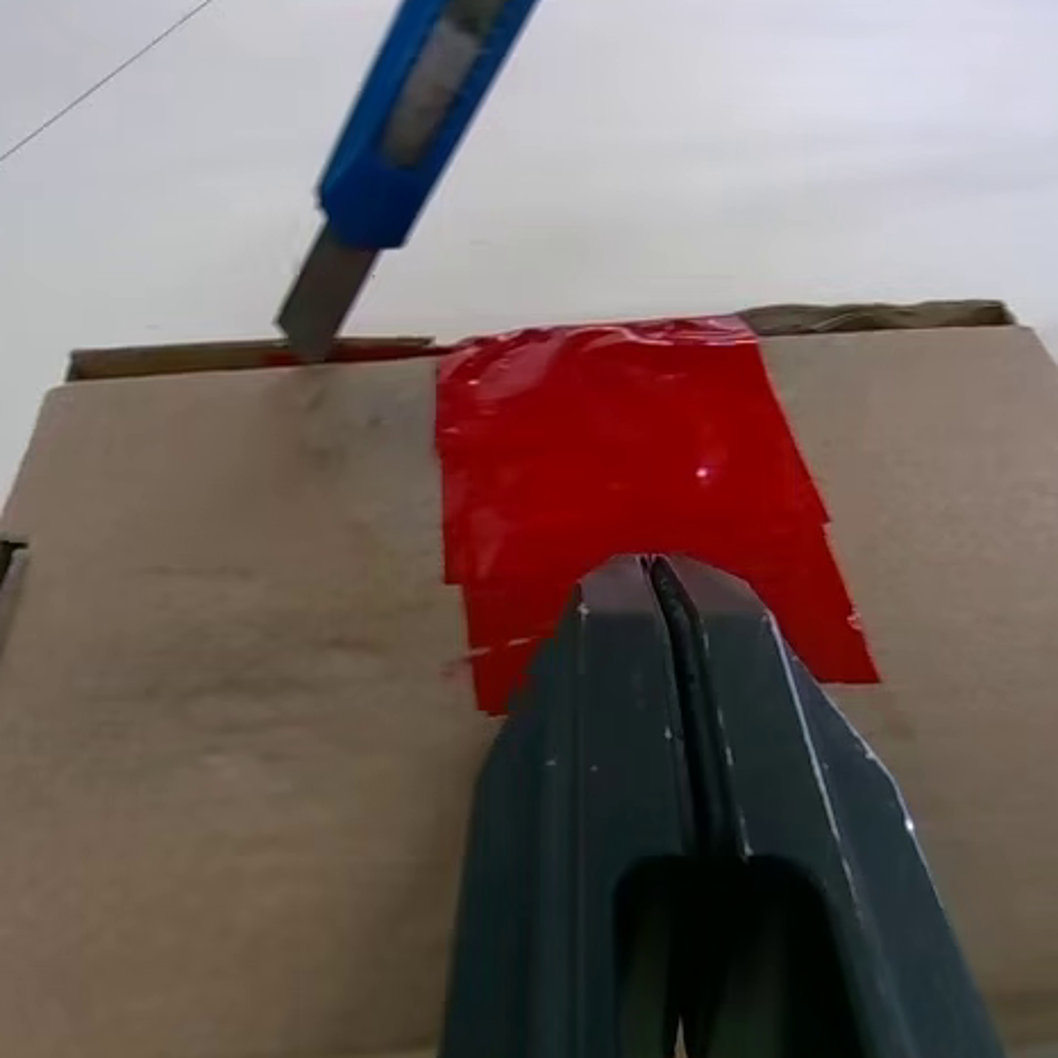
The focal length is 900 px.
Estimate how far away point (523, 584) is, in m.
0.105
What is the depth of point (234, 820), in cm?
8.8
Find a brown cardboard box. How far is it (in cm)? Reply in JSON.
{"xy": [178, 834], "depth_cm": 8.7}
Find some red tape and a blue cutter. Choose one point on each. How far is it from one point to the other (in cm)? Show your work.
Red tape: at (593, 443), depth ≈ 11.7 cm
Blue cutter: at (450, 35), depth ≈ 10.6 cm
Difference across the image ≈ 5.1 cm
Depth difference = 11.7 - 10.6 = 1.1 cm
Distance = √(difference across the image² + depth difference²) = √(5.1² + 1.1²) = 5.2 cm
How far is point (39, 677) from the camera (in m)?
0.098
